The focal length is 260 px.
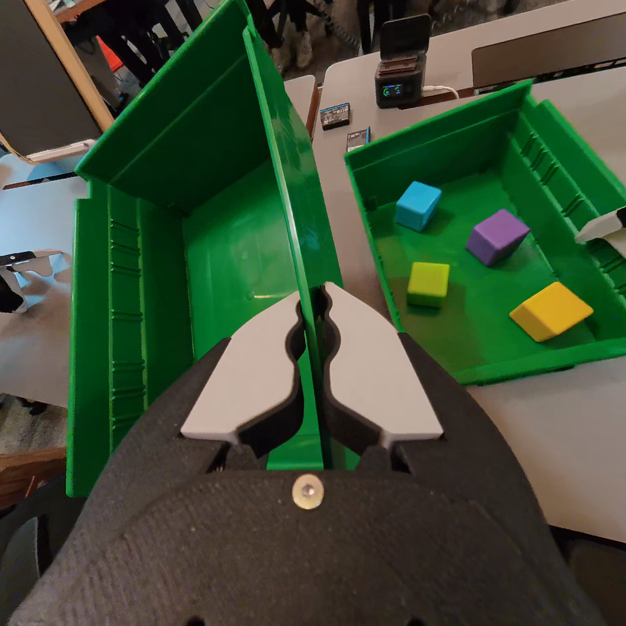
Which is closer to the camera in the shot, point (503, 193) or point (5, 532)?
point (503, 193)

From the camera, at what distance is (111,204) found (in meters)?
0.254

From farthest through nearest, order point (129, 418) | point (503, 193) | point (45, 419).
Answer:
point (45, 419) > point (503, 193) > point (129, 418)

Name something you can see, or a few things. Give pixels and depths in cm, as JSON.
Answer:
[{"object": "grey table", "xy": [542, 440], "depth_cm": 26.5}, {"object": "empty green bin", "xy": [216, 237], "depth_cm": 28.5}]

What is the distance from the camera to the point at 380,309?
355mm

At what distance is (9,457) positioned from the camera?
1.015m

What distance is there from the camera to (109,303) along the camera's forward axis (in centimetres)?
22.8

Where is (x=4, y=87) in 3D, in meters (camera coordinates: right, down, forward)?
(-0.617, -0.451, 0.525)

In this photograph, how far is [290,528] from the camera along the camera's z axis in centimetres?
4.5

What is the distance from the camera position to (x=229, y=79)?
20.2cm

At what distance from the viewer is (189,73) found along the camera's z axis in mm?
194

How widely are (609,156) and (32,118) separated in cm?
101.6

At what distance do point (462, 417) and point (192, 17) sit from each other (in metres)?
2.401

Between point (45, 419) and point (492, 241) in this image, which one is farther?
point (45, 419)

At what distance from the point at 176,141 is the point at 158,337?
0.181 metres

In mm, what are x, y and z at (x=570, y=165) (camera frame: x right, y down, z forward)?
(246, -141, 250)

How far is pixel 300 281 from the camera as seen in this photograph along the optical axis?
0.391 feet

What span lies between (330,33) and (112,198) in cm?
242.1
